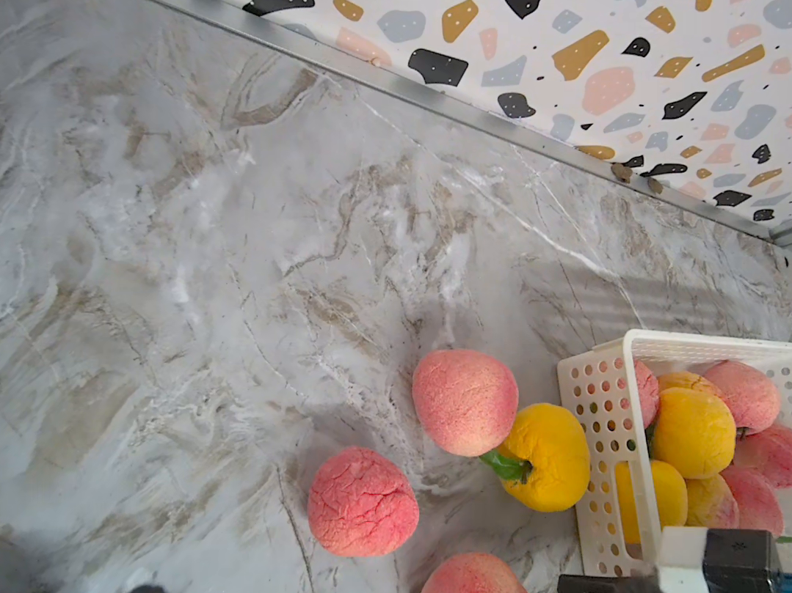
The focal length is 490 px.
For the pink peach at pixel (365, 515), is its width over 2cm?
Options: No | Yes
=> Yes
